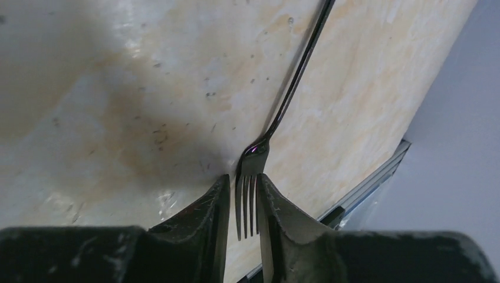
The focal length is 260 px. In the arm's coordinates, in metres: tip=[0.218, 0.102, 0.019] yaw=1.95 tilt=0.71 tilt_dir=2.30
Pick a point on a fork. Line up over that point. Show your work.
Fork: pixel (250, 166)
Spot straight below the gripper: (238, 174)
Gap right in the image ≈ 0.009 m
Gap up in the image ≈ 0.002 m
Image right, in the arm's axes = (cos(yaw), sin(yaw)) = (cos(1.95), sin(1.95)) = (-0.370, 0.929)
Image up, in the arm's axes = (-sin(yaw), cos(yaw)) = (-0.929, -0.370)
Move = gap right × image right + gap up × image up = 0.009 × (-0.370, 0.929) + 0.002 × (-0.929, -0.370) = (-0.005, 0.008) m
New position = tip + move = (0.218, 0.102) + (-0.005, 0.008) = (0.213, 0.110) m
Distance to move = √((-0.005)² + 0.008²) = 0.009 m
Lined up already (within 0.02 m)? 0.009 < 0.02, so yes
